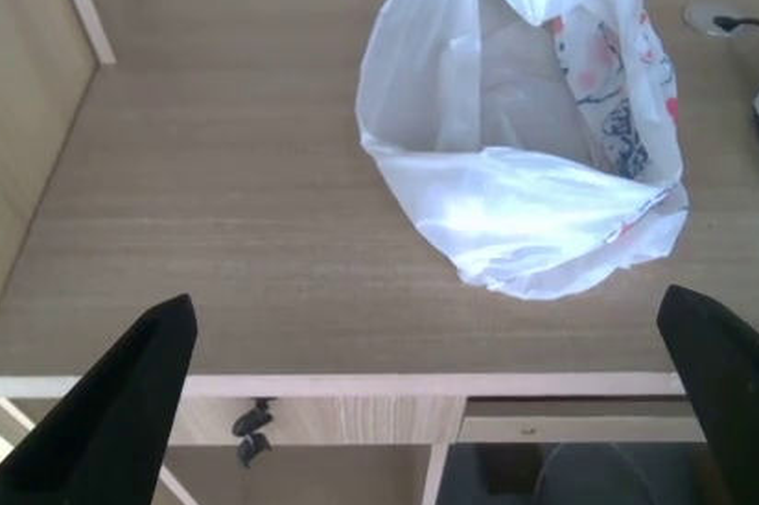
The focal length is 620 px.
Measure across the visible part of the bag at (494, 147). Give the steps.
Physical size ≈ 20.5 cm
Edges: (363, 147), (677, 147)
Size in pixels = 677 − 363 = 314 px
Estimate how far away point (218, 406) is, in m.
0.421
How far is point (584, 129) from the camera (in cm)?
47.2
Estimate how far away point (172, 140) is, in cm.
48.3
